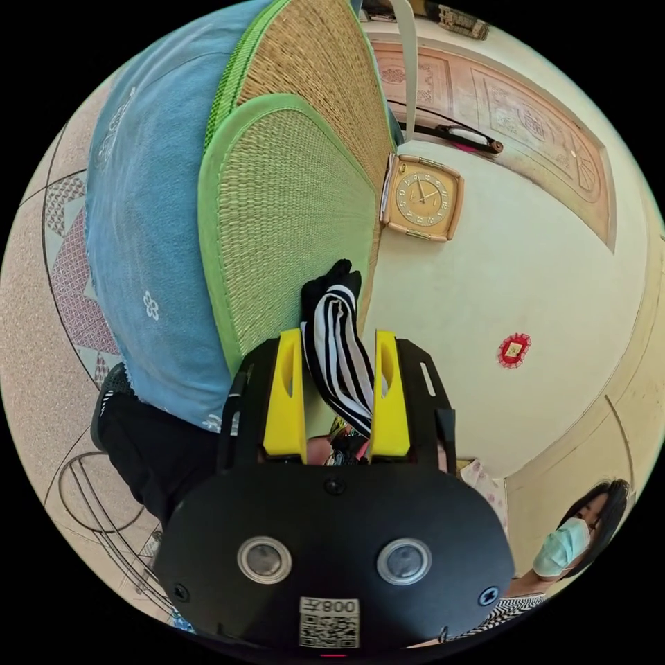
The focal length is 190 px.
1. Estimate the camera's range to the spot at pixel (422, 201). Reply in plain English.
Around 29.9 inches.
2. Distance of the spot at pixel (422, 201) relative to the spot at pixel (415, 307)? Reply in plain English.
Approximately 23.9 inches.
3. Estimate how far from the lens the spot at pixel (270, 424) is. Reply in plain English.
It's about 2.7 inches away.
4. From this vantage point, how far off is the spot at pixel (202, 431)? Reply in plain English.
It's roughly 8.6 inches from the lens.
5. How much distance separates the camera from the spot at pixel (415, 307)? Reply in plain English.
Its depth is about 44.5 inches.
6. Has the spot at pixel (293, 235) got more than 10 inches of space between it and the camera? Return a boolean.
False
